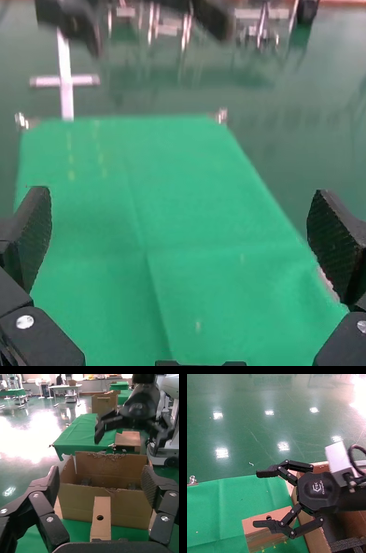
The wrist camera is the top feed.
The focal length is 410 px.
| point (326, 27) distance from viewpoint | 359 cm |
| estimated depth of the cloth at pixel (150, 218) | 83 cm |
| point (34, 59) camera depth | 254 cm |
